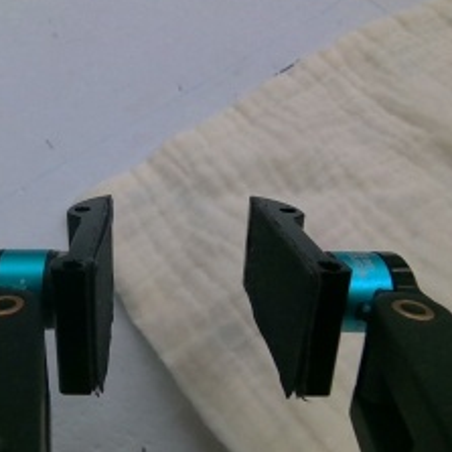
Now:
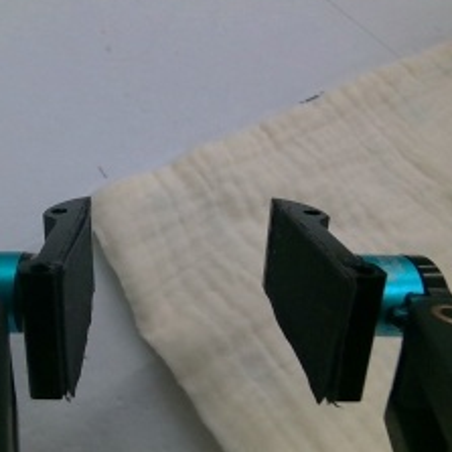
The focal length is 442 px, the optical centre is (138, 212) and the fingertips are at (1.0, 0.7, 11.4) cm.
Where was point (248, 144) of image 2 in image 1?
[221, 126]
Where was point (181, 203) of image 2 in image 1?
[159, 196]
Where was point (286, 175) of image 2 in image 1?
[261, 146]
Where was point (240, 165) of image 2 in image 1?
[213, 146]
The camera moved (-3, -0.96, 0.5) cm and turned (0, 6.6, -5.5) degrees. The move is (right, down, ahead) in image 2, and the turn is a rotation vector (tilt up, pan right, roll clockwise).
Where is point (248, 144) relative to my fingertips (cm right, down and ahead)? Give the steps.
In image 1: (221, 126)
Lens distortion: small
Without the rotation = (221, 126) rotated by (0, -6.6, 5.5) degrees = (177, 133)
Disparity in x = 177 − 248 = -71 px
Pixels from centre = 177 − 138 = 39 px
Depth = (focal length × move right − pixels from centre × move ahead) ÷ disparity = (442 × (-3) − 39 × 0.5) ÷ (-71) = (-1326 − 19.5) ÷ (-71) = -1345.5 ÷ (-71) = 19.0 cm
Right of the camera = (x − centre x) × depth ÷ focal length = (248 − 138) × 19.0 ÷ 442 = 4.7 cm
Down from the camera = (y − centre y) × depth ÷ focal length = (144 − 212) × 19.0 ÷ 442 = -2.9 cm
Offset = (right, down, depth) − fingertips = (4.7, -2.9, 19.0) − (1.0, 0.7, 11.4) = (3.7, -3.6, 7.6) cm
Between the fingers? no
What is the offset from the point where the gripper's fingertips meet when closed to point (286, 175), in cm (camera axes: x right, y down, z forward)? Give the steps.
In image 1: (261, 146)
Lens distortion: small
Without the rotation = (261, 146) rotated by (0, -6.6, 5.5) degrees = (213, 157)
Disparity in x = 213 − 286 = -73 px
Pixels from centre = 213 − 138 = 75 px
Depth = (focal length × move right − pixels from centre × move ahead) ÷ disparity = (442 × (-3) − 75 × 0.5) ÷ (-73) = (-1326 − 37.5) ÷ (-73) = -1363.5 ÷ (-73) = 18.7 cm
Right of the camera = (x − centre x) × depth ÷ focal length = (286 − 138) × 18.7 ÷ 442 = 6.3 cm
Down from the camera = (y − centre y) × depth ÷ focal length = (175 − 212) × 18.7 ÷ 442 = -1.6 cm
Offset = (right, down, depth) − fingertips = (6.3, -1.6, 18.7) − (1.0, 0.7, 11.4) = (5.3, -2.3, 7.3) cm
Between the fingers? no
